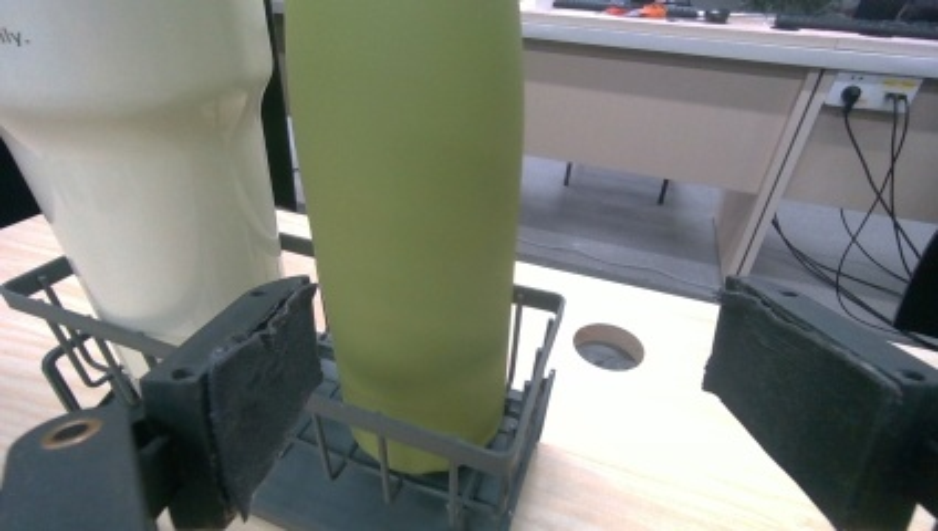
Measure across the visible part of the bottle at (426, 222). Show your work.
True size ≈ 6.2 cm
Edges: (310, 222), (516, 222)
Apparent size = 516 − 310 = 206 px
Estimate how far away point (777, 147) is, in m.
1.283
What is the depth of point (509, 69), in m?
0.125
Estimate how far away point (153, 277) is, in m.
0.178
